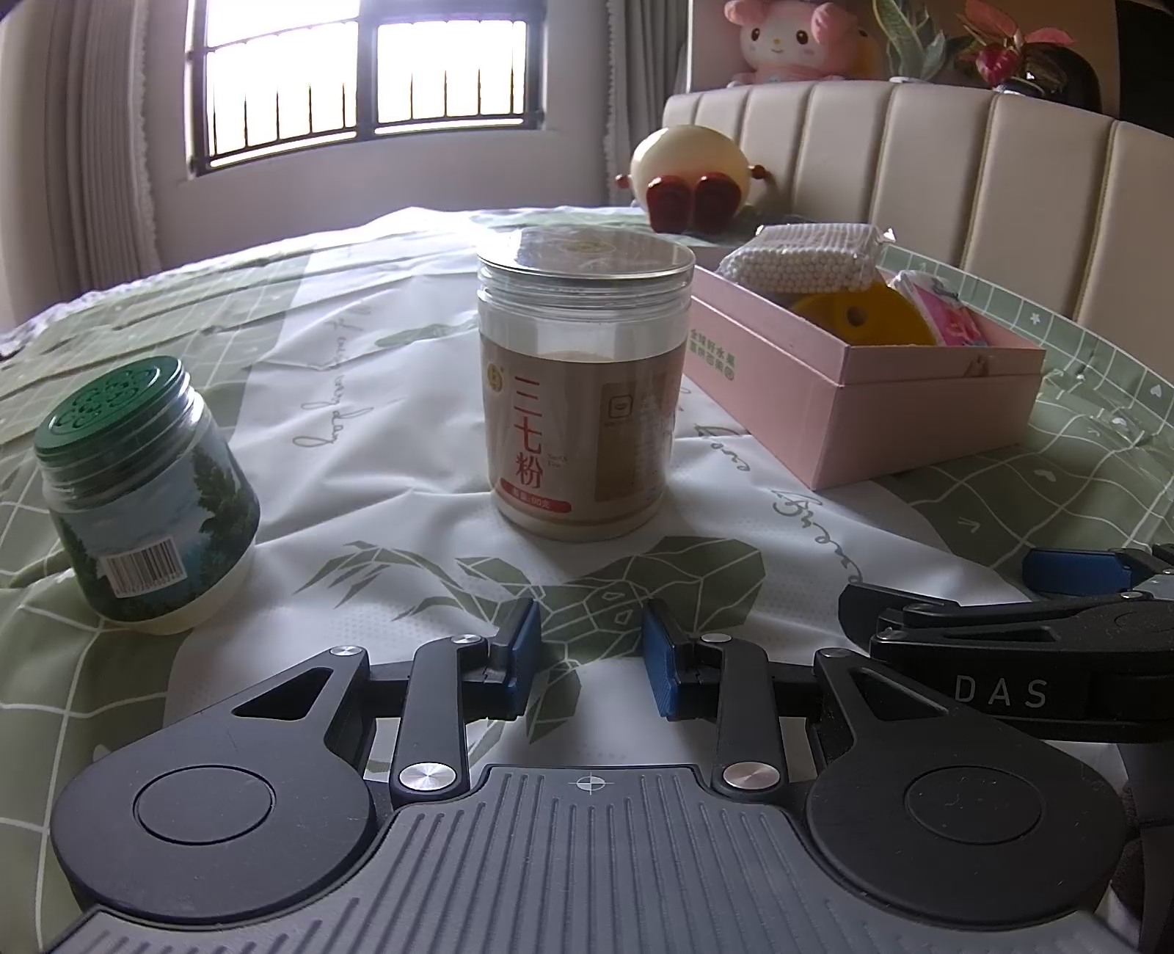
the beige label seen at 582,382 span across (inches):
2.5
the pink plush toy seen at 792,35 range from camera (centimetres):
92.6
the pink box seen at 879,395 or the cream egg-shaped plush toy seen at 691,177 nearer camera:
pink box
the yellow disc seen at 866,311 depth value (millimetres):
264
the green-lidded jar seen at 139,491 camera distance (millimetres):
120
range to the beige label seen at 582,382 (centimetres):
15.4
